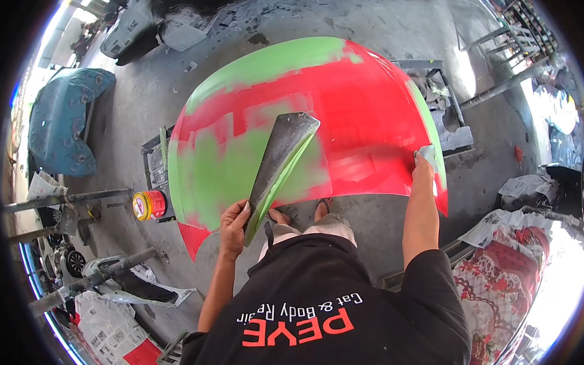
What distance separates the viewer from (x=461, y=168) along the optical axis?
4.067 ft

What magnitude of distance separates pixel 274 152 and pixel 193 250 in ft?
2.648

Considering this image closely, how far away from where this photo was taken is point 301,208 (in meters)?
1.475

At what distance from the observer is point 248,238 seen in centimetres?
45.7

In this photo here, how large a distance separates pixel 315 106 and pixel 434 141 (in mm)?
529

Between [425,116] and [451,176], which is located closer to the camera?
[425,116]

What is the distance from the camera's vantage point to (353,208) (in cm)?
141.4

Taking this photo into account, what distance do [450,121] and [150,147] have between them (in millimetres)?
2277

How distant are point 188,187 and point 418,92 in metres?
1.092

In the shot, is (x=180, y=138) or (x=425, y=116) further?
(x=180, y=138)

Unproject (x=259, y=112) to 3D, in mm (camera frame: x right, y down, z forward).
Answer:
(-119, -249, 659)

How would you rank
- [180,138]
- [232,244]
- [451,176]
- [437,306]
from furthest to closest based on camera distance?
[451,176] > [180,138] > [232,244] > [437,306]

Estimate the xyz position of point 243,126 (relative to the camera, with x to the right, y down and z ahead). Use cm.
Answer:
(-17.7, -20.5, 67.5)

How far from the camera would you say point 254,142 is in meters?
0.684

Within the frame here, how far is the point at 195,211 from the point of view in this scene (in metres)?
0.800

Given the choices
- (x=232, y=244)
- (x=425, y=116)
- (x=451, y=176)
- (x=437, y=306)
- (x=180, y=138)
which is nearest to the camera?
(x=437, y=306)

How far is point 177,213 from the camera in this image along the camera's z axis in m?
0.858

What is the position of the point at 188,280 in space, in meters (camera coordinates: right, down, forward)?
(-1.200, 1.106, 1.786)

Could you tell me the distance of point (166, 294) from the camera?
4.714ft

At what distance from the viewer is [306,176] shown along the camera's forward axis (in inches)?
26.25

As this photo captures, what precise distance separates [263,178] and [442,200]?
0.776 m

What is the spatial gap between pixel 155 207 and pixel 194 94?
59.3 cm
